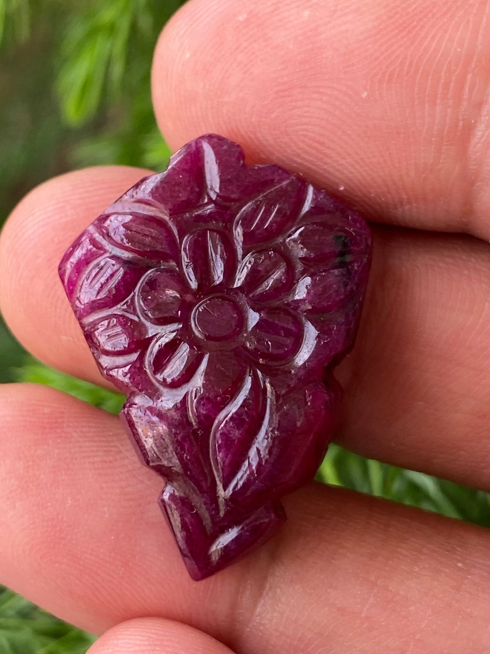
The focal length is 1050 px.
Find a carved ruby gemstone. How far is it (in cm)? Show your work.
Location: (222, 333)
Opposite edges: (216, 137), (229, 562)
Size in pixels = √((229 − 216)² + (562 − 137)²) = 425 px
True size ≈ 3.1 cm
Depth = focal length × true size / size in pixels = 1050 × 3.1 / 425 = 7.7 cm
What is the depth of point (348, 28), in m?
0.08
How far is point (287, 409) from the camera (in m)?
0.07
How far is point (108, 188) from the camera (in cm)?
8.5
